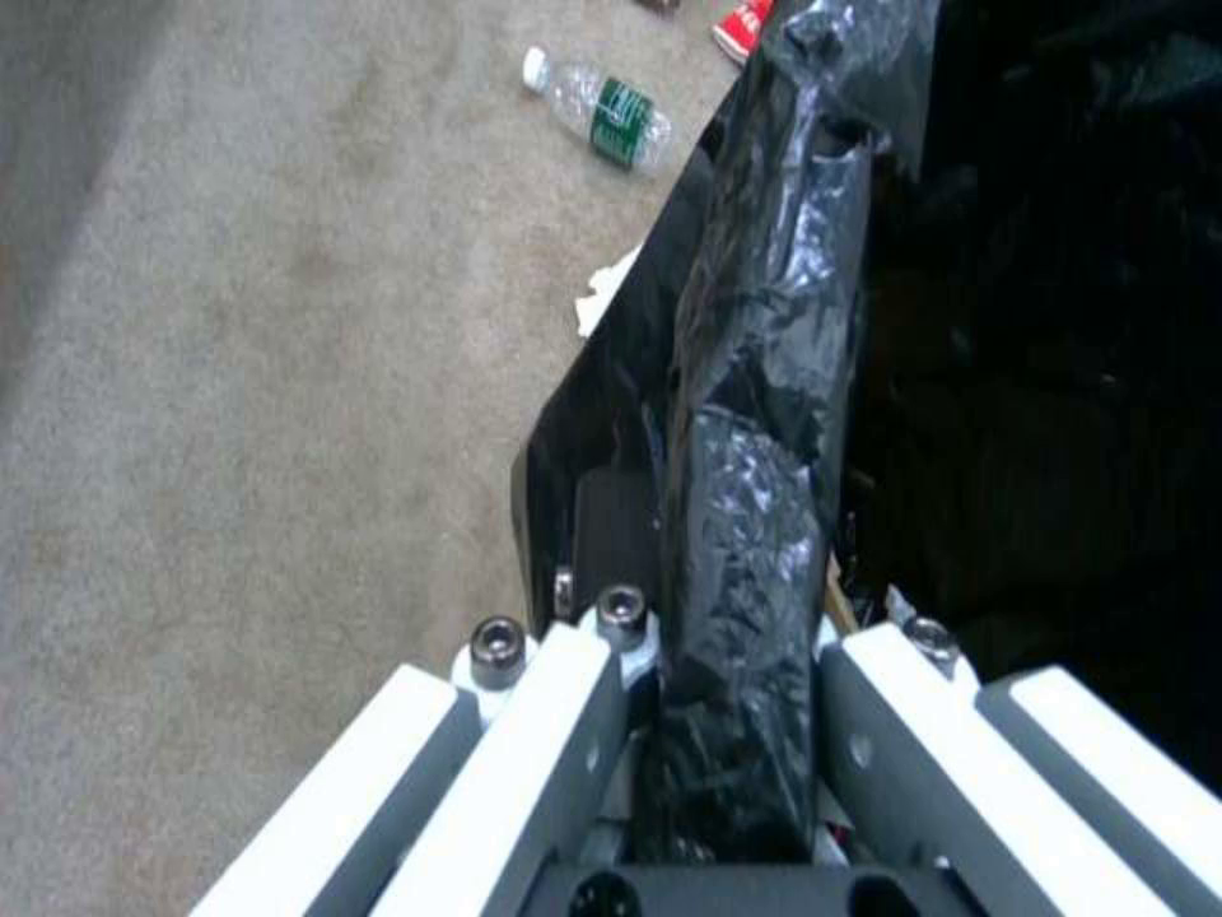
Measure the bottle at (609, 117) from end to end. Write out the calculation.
Actual size: about 16.8 cm
Opposite edges: (523, 65), (663, 149)
Size in the image = sqrt((663 - 523)^2 + (149 - 65)^2) = 163 px
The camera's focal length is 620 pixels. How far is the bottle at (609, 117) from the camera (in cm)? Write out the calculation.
Depth = focal length * actual size / size in the image = 620 * 16.8 / 163 = 63.9 cm
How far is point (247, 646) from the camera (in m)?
0.460
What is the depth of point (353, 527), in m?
0.507
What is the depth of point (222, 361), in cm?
52.0
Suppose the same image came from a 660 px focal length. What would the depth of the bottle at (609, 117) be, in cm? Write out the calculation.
Depth = focal length * actual size / size in the image = 660 * 16.8 / 163 = 68.0 cm
